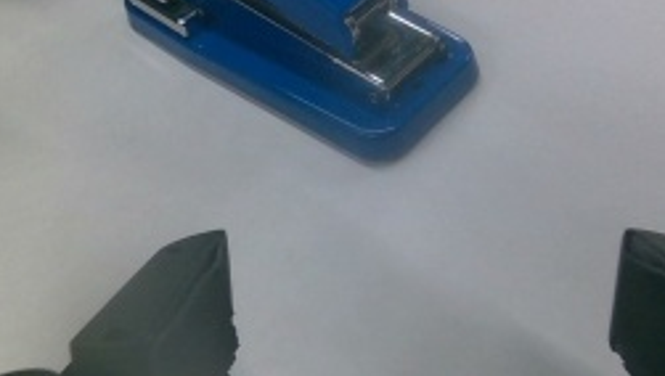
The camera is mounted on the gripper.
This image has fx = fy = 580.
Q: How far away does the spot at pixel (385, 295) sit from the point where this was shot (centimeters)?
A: 14.1
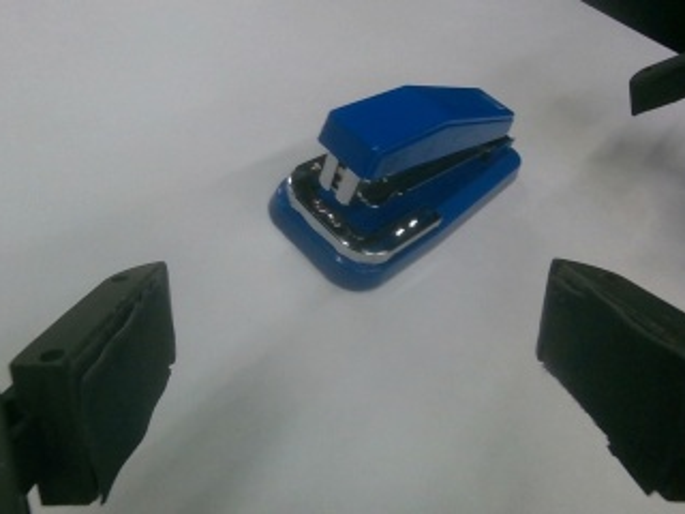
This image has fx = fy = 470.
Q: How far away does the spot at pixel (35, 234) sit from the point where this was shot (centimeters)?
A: 15.5
